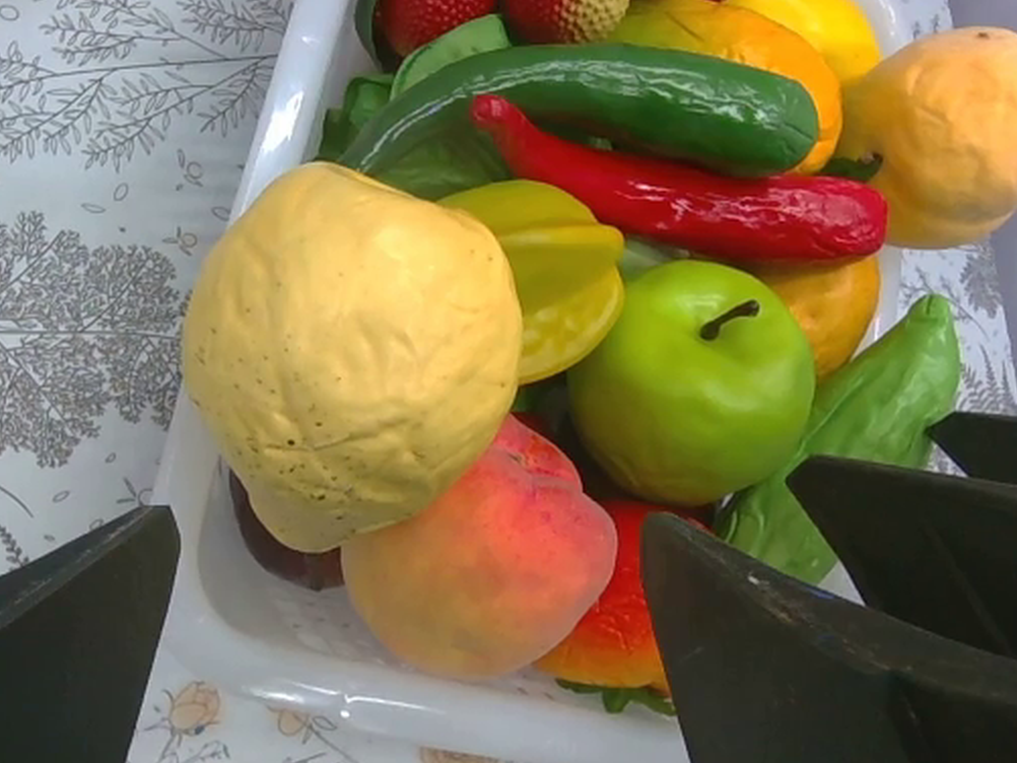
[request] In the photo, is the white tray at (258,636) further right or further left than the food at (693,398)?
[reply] left
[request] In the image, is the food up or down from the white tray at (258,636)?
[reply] up
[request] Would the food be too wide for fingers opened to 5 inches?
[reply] No
